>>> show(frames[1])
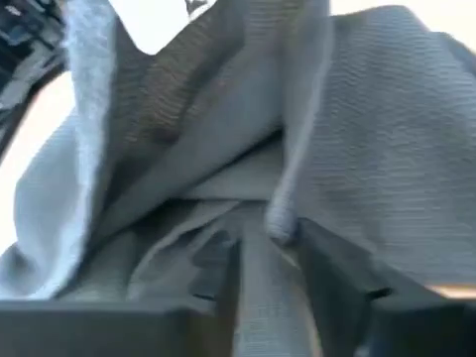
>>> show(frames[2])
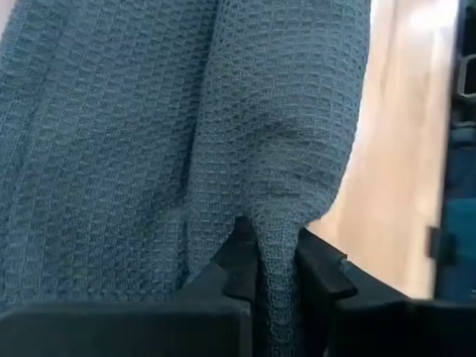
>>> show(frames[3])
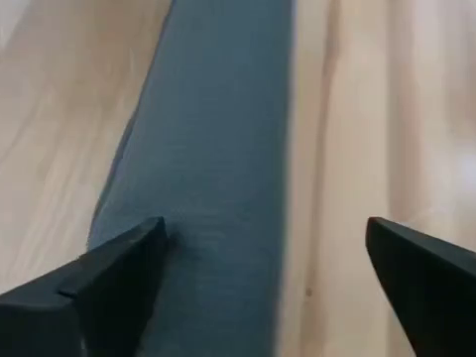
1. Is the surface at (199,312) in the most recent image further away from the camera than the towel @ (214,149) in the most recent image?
No.
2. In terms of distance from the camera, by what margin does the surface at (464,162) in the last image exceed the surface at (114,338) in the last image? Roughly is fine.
Approx. 7 inches.
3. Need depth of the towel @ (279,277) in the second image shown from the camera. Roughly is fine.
Approx. 3 inches.
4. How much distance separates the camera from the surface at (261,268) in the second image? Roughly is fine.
Approx. 3 inches.
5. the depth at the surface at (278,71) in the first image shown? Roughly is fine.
Approx. 7 inches.
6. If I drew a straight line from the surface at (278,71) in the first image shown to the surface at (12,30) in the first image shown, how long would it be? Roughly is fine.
Approx. 222 inches.
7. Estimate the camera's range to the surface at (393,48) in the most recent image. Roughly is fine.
Approx. 11 inches.
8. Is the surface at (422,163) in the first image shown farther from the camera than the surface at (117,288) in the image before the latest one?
Yes.
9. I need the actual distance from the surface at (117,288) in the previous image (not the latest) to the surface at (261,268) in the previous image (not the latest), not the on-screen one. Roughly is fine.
Approx. 2 inches.
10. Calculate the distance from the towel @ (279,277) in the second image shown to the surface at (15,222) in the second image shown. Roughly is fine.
Approx. 3 inches.
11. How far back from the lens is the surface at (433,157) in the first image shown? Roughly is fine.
Approx. 6 inches.
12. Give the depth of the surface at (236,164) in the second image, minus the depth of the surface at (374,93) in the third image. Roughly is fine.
-6 inches.
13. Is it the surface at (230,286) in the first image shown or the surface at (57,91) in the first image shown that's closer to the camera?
The surface at (230,286) in the first image shown.
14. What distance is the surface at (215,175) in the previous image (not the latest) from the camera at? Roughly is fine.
Approx. 4 inches.
